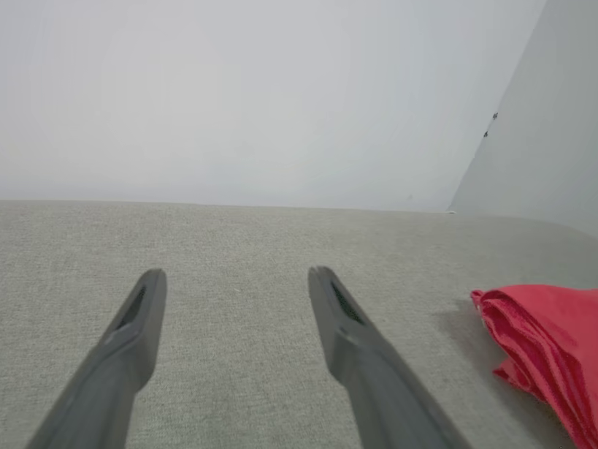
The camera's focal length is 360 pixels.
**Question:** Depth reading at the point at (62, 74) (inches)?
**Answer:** About 17.9 inches

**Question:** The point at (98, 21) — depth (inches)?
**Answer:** About 17.3 inches

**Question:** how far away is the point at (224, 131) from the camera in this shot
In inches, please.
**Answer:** About 23.2 inches

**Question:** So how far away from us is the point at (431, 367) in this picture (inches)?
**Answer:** About 10.5 inches

